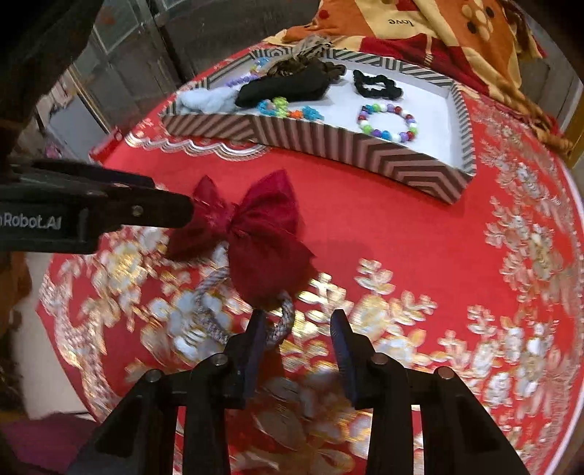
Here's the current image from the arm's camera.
Operator: Which is the far one, pixel (131, 271) or pixel (363, 268)? Reply in plain English.
Robot: Pixel (131, 271) is more distant.
Operator: Which is the far one, pixel (321, 127) or pixel (253, 85)? Reply in plain English.
Robot: Pixel (253, 85) is more distant.
Operator: Which is the far one, pixel (333, 192) or pixel (146, 118)? Reply in plain English.
Robot: Pixel (146, 118) is more distant.
Operator: If I'm looking through this camera, how far away is pixel (329, 310) in metres? Reply in plain English.
Robot: 0.131 meters from the camera.
Operator: I need the actual distance from pixel (329, 310) to pixel (146, 118), not the on-screen one. Measure in metres. Reply in plain English.
Robot: That's roughly 0.385 meters.
